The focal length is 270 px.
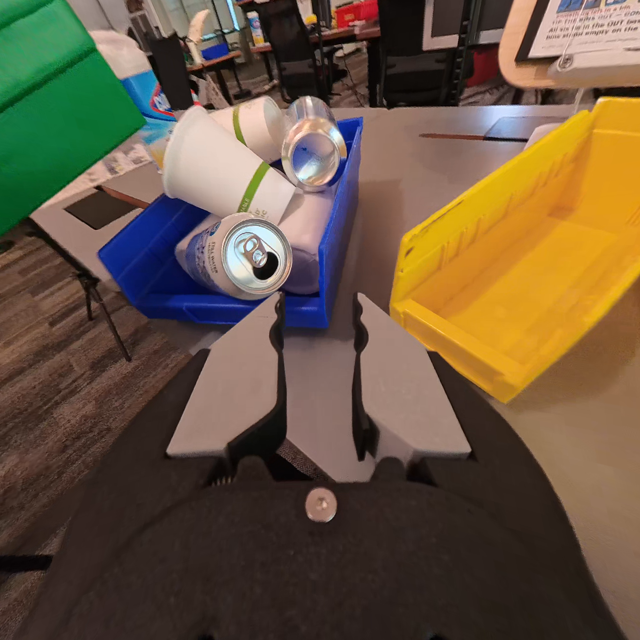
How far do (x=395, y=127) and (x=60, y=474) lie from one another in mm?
1619

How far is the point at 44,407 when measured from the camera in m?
1.266

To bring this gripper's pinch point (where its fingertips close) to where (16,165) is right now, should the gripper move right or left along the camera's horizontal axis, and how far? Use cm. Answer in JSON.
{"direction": "left", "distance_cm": 22.4}

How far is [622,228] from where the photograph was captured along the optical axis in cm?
27.8

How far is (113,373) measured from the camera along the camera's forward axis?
1.315 metres

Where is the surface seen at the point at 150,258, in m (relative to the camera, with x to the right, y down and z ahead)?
(-0.181, -0.066, 0.287)

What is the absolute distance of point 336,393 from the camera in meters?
0.226

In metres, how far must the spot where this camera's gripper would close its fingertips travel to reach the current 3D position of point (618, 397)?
0.220

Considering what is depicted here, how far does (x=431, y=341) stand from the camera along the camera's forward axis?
0.200 metres

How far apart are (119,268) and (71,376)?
1.573 m

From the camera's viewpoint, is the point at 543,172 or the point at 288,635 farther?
the point at 543,172

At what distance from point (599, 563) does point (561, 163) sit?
1.056 ft

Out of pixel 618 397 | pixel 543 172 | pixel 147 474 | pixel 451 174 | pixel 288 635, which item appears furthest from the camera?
pixel 451 174

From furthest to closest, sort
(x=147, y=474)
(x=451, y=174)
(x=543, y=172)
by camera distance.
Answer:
1. (x=451, y=174)
2. (x=543, y=172)
3. (x=147, y=474)

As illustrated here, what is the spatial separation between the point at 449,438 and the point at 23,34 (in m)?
0.339

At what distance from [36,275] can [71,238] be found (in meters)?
2.394

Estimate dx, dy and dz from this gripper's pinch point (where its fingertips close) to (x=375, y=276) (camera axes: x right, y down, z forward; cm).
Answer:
(6.4, -3.5, 15.5)

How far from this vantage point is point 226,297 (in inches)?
9.95

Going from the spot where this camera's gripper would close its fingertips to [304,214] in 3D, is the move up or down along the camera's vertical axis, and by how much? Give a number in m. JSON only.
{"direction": "up", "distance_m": 0.093}

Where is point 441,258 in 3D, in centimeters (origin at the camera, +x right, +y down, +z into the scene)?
(9.7, -4.9, 21.5)

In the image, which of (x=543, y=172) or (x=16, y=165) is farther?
(x=543, y=172)

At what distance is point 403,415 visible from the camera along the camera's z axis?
7.1 cm

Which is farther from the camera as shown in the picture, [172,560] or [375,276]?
[375,276]

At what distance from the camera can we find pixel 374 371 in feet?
0.277

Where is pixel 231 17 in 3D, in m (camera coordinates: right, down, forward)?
(-1.563, -5.344, 4.743)

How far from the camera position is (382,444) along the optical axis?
69 mm

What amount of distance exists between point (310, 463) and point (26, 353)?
215.6 centimetres
